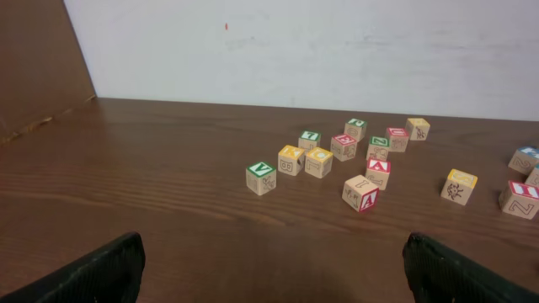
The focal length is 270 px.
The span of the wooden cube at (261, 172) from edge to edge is 3.9 cm.
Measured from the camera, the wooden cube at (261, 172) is 35.6 cm away.
